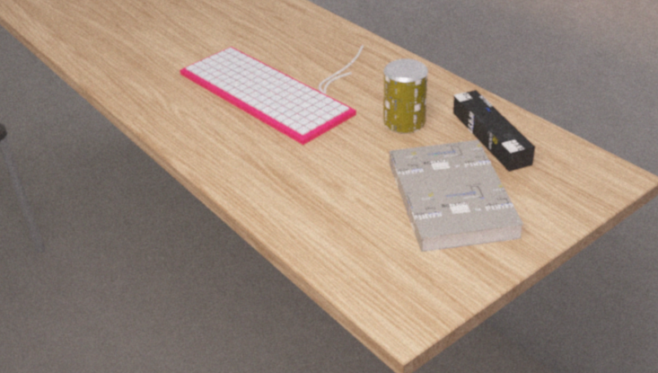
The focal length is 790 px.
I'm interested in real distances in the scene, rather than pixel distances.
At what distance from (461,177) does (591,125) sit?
0.531 meters

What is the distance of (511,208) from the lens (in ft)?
3.812

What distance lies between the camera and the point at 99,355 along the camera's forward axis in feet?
7.130

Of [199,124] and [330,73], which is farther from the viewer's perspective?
[330,73]

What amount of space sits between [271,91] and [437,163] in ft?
1.247

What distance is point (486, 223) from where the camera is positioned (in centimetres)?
113.7

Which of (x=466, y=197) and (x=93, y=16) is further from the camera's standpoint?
(x=93, y=16)

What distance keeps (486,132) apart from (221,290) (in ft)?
4.120

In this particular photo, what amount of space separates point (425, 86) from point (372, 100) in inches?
6.11

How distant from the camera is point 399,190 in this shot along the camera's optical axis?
4.087 feet

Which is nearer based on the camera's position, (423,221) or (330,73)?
(423,221)

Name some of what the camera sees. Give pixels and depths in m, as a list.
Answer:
- can [405,95]: 1.321 m
- book [453,196]: 1.189 m
- box [494,130]: 1.301 m

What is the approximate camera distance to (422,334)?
3.319ft

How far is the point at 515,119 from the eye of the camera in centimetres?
139.4

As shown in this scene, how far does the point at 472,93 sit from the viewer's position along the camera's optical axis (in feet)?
4.574

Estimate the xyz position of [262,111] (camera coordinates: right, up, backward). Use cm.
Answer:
(-11.9, 13.5, -141.8)

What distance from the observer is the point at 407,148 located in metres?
1.291

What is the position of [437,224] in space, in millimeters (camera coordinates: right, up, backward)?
(156, -54, -1140)
